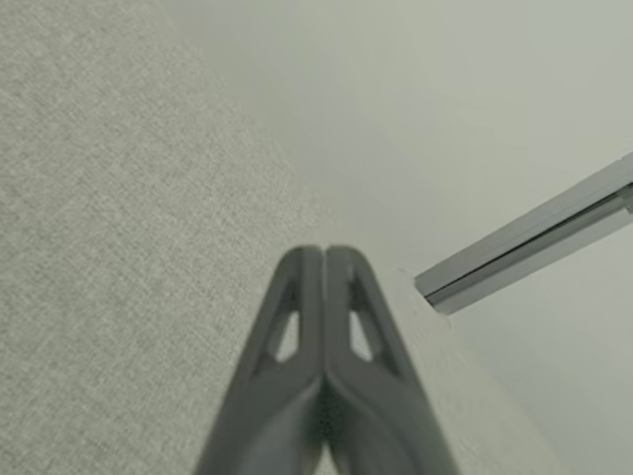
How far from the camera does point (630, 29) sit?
623 millimetres

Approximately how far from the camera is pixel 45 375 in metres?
0.205

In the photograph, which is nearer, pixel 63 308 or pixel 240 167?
pixel 63 308

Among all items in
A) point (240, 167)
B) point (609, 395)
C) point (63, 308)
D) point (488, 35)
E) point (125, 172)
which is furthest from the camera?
point (609, 395)

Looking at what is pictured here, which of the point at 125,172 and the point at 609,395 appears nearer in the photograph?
the point at 125,172

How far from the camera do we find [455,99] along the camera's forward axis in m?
0.688

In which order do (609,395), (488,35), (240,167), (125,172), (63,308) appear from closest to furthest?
(63,308) < (125,172) < (240,167) < (488,35) < (609,395)

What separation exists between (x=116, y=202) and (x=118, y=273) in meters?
0.032

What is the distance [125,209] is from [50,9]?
0.338 ft

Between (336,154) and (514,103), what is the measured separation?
0.612ft

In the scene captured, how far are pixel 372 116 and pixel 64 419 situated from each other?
556mm

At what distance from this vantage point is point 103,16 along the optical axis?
1.101 feet

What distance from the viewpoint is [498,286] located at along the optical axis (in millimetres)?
782

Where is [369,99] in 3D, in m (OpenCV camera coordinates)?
(0.054, -0.138, 0.706)

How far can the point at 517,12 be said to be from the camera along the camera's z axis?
2.086 feet

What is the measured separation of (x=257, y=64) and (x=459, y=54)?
0.655 ft

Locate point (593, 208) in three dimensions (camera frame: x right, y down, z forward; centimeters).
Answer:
(28.4, -3.0, 71.9)

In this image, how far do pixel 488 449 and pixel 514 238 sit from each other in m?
0.389

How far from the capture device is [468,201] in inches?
29.07

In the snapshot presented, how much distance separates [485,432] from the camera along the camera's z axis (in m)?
0.408

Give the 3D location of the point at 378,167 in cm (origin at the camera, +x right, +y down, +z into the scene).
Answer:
(6.6, -7.4, 74.1)

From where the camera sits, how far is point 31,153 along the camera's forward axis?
0.246m

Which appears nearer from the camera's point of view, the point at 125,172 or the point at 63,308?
the point at 63,308
